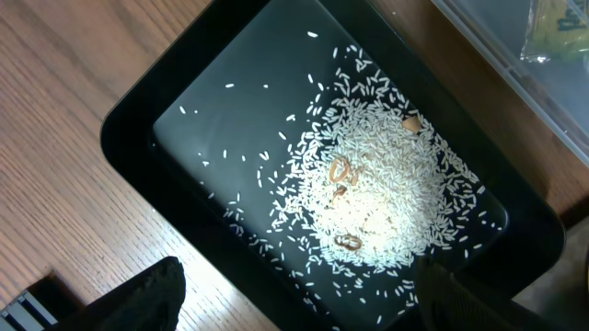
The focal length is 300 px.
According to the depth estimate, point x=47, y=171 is 9.4 inches from the camera.
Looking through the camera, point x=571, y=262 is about 9.1 inches away.
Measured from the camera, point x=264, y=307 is 8.2 inches away.
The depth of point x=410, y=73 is 7.6 inches.
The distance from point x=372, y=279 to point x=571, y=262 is 6.1 inches.
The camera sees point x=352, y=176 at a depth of 8.8 inches.
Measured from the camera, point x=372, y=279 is 9.4 inches away.
